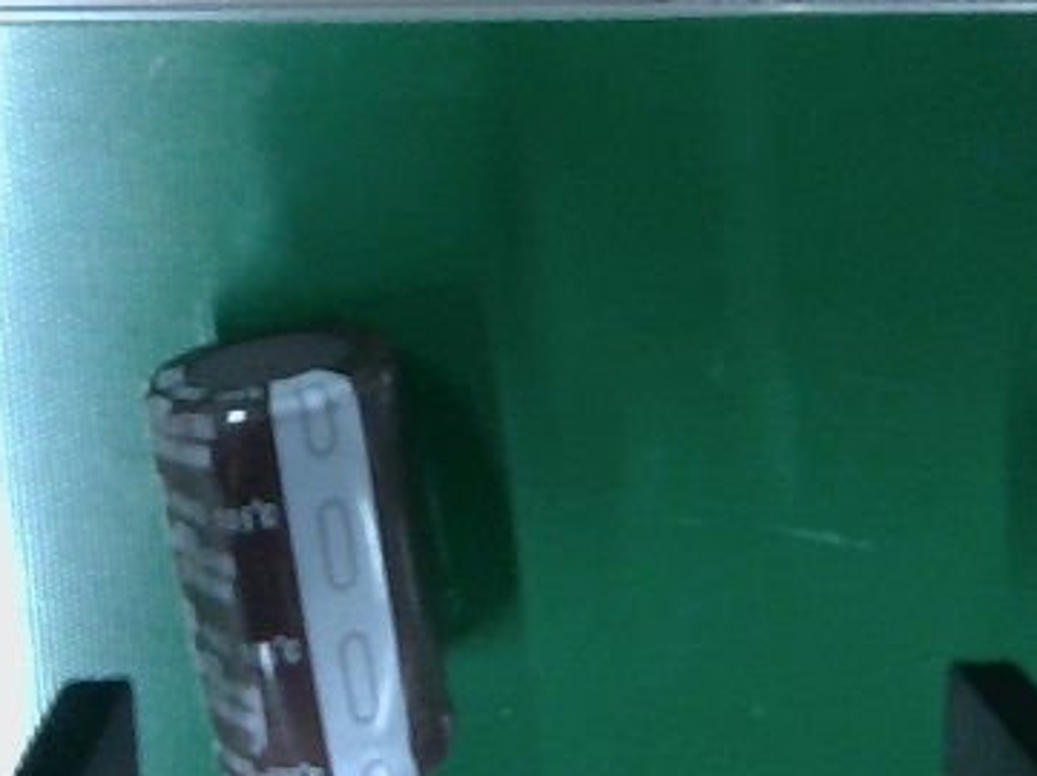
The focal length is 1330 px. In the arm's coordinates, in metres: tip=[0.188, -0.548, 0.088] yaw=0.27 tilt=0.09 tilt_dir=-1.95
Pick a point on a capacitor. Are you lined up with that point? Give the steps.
Capacitor: at (274, 429)
Going straight down, the gripper lands at: (529, 628)
Gap right in the picture: about -0.029 m
Gap up in the picture: about 0.035 m
Picture right, in the arm's axes = (cos(yaw), sin(yaw)) = (cos(0.27), sin(0.27)) = (0.964, 0.267)
Picture up, in the arm's axes = (-sin(yaw), cos(yaw)) = (-0.267, 0.964)
Move = gap right * picture right + gap up * picture up = -0.029 * (0.964, 0.267) + 0.035 * (-0.267, 0.964) = (-0.037, 0.026) m
New position = tip + move = (0.188, -0.548) + (-0.037, 0.026) = (0.151, -0.522) m
Length of the move = sqrt((-0.037)^2 + 0.026^2) = 0.045 m
Lined up (within 0.02 m)? 0.045 >= 0.02, so no
